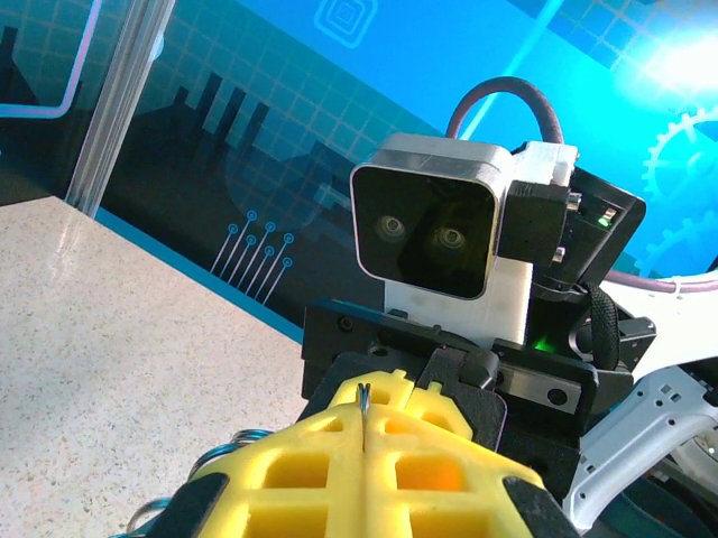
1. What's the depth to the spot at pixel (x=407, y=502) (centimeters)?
The camera is 5.8 cm from the spot at pixel (x=407, y=502).
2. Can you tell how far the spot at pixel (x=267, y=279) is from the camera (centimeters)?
Roughly 77.5 cm from the viewpoint.
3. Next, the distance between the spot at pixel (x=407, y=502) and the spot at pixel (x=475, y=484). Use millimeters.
About 11 mm apart.
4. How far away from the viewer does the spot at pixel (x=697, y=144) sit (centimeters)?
About 61.7 cm from the camera.
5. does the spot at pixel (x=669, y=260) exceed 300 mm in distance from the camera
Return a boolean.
true
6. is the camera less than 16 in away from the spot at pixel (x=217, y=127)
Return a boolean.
false
